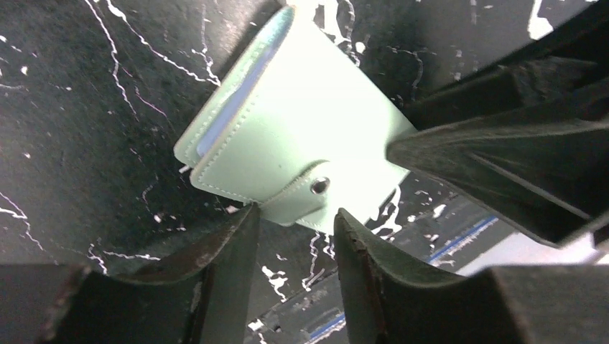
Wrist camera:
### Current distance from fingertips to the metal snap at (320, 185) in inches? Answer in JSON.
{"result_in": 0.7}

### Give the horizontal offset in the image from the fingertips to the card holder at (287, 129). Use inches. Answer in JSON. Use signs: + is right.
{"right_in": -0.1}

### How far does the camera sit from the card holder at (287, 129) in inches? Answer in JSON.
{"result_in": 5.0}

